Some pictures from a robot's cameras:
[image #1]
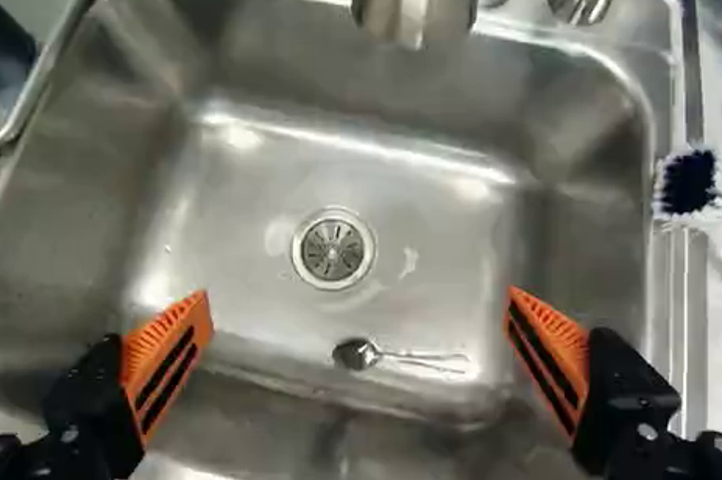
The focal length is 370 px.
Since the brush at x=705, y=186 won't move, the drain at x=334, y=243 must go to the right in the image to meet it.
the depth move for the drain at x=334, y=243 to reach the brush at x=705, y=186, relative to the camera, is closer
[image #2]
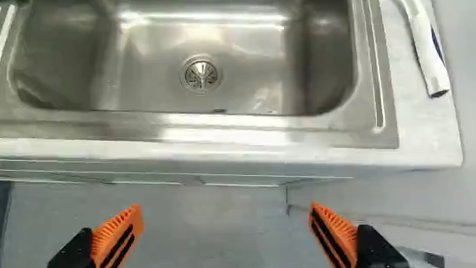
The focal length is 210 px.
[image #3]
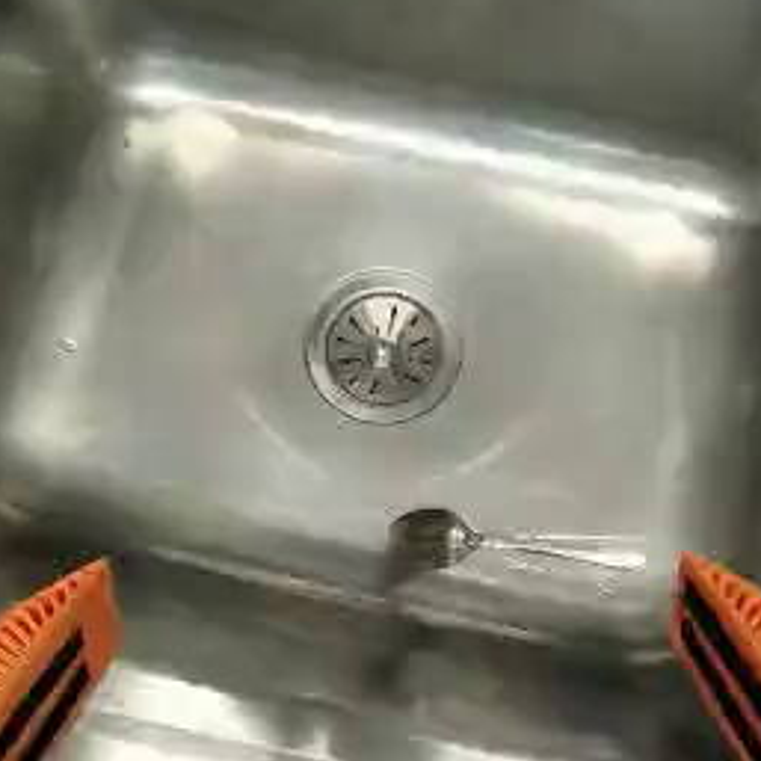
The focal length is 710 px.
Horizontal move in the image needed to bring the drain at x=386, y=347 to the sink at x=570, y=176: right.
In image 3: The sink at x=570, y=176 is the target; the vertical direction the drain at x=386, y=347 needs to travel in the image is up.
